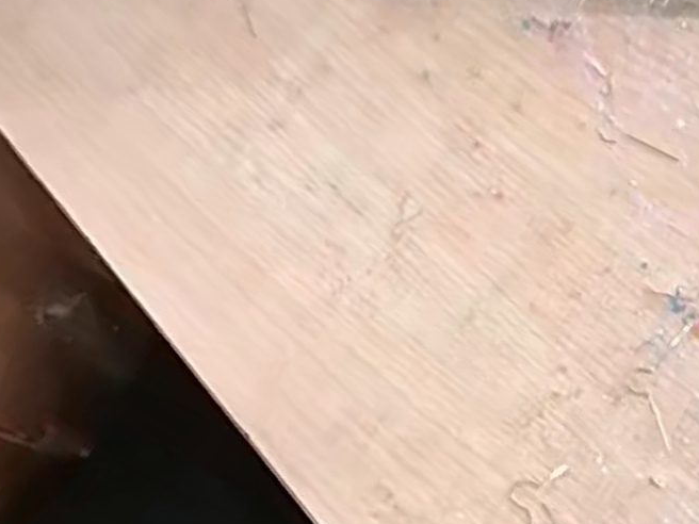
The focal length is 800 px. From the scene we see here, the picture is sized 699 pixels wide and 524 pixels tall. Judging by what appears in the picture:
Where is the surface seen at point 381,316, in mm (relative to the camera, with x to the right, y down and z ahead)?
(12, 20, 292)

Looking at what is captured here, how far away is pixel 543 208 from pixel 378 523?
129mm

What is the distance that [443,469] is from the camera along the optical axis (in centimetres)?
26.8

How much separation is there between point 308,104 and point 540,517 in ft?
0.605

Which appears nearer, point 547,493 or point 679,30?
point 547,493

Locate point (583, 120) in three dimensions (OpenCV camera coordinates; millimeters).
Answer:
(93, -56, 308)

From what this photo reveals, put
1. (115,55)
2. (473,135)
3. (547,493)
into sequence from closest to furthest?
(547,493)
(473,135)
(115,55)

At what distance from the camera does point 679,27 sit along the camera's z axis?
0.316 m

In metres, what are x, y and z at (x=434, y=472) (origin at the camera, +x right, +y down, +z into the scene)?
(0.029, 0.071, 0.268)

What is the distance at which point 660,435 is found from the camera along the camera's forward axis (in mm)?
259

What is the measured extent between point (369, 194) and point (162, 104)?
3.74 inches

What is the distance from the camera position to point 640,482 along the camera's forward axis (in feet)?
0.837

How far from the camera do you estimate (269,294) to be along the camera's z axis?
0.301 metres

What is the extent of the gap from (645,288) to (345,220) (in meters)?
0.115

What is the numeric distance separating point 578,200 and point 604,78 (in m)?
0.056

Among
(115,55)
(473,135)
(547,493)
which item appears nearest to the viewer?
(547,493)

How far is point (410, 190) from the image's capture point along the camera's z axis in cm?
31.0

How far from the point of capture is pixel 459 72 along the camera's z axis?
1.068 ft

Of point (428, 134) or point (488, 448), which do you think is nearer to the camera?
point (488, 448)

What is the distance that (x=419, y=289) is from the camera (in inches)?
11.55

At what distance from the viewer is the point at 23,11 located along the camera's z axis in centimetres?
36.8

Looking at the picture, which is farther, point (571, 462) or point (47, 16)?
point (47, 16)

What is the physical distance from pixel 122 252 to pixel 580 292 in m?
0.173
